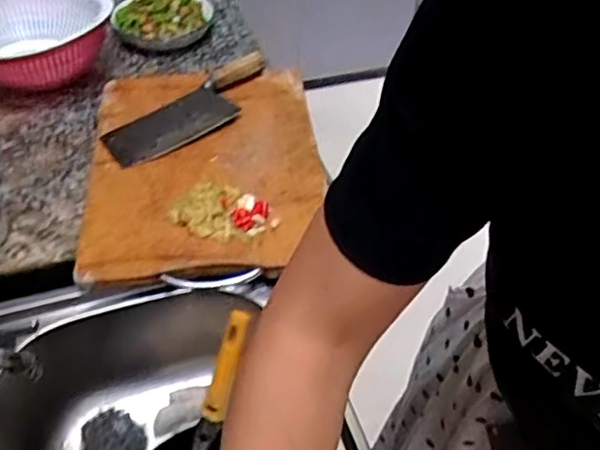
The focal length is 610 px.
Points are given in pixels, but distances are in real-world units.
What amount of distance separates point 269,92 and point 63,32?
374 millimetres

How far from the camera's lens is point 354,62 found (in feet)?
6.93

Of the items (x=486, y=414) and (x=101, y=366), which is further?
(x=101, y=366)

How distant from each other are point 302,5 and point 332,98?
0.36m

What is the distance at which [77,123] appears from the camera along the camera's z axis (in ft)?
2.81

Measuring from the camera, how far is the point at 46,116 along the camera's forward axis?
86.8cm

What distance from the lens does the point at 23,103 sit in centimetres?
88.6

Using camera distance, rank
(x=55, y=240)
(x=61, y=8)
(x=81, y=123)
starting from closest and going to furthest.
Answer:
(x=55, y=240) < (x=81, y=123) < (x=61, y=8)

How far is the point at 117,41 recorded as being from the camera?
3.201 feet

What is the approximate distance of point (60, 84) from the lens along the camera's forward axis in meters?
0.90

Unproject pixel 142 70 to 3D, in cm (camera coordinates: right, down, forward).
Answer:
(-25.4, -25.0, 97.9)

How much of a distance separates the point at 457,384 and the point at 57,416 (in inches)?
18.33

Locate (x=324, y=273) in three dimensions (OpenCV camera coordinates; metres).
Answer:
(0.013, 0.026, 0.332)

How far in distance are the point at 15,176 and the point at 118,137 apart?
0.14 m

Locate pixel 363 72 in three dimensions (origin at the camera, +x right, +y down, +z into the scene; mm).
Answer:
(223, -534, 2161)

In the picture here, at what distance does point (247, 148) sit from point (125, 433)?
0.38 m

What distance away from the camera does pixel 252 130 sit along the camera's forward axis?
821 mm

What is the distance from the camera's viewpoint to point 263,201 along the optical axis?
720 millimetres

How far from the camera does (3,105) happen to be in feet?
2.90

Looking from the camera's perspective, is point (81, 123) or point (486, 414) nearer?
point (486, 414)

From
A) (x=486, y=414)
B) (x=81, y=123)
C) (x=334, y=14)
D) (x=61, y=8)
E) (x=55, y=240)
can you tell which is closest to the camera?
(x=486, y=414)

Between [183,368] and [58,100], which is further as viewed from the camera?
[58,100]

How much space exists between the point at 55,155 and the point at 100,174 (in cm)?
10.0
